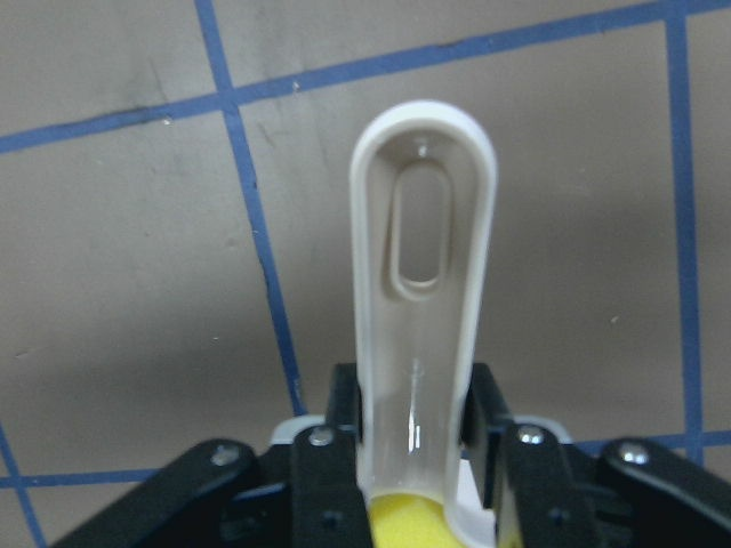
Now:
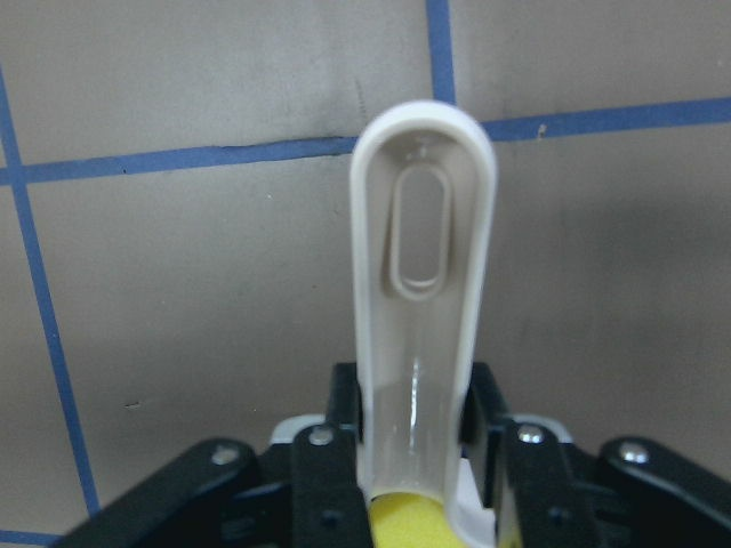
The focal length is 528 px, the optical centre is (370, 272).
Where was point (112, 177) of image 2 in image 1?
out of view
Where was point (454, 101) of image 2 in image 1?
[229, 76]
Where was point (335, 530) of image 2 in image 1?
on the gripper
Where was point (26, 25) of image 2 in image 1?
out of view
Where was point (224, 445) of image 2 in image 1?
on the gripper
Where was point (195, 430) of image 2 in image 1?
[72, 374]
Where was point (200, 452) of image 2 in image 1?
on the gripper
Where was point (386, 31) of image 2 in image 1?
[171, 25]
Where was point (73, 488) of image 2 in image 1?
out of view
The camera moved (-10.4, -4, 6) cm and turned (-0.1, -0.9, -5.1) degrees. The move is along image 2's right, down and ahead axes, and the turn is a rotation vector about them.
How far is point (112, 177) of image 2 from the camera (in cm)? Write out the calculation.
Same point in image 1: out of view, so can't triangulate
Estimated depth ≈ 28.8 cm
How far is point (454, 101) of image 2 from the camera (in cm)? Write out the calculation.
Same point in image 1: (229, 76)
Lens distortion: small
With the camera's turn undone = (229, 76) rotated by (0.1, 0.9, 5.1) degrees = (256, 64)
Disparity in x = 256 − 454 = -198 px
Pixels from centre = 256 − 370 = -114 px
Depth = (focal length × move right − pixels from centre × move ahead) ÷ disparity = (528 × (-10.4) − (-114) × 6) ÷ (-198) = (-5491.2 − (-684)) ÷ (-198) = -4807.2 ÷ (-198) = 24.3 cm
